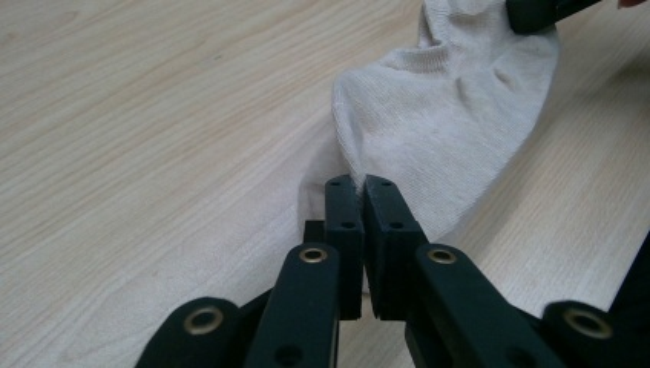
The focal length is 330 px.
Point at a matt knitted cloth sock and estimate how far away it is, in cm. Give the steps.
Location: (436, 108)
Edges: (382, 59), (516, 152)
Span in the image = √((516 − 382)² + (152 − 59)²) = 163 px
Real span ≈ 7.6 cm
Depth = focal length × real span ÷ span in the image = 330 × 7.6 ÷ 163 = 15.4 cm
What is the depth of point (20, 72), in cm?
20.8
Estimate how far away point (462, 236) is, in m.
0.156
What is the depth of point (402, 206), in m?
0.087
